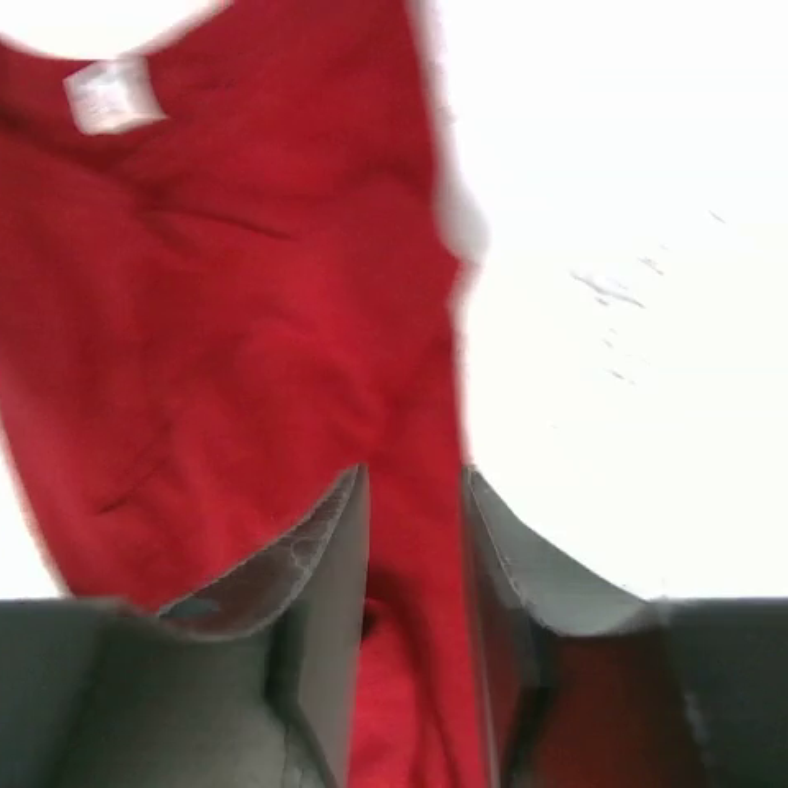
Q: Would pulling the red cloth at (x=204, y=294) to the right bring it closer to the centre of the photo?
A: yes
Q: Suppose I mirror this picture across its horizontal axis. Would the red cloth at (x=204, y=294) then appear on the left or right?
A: left
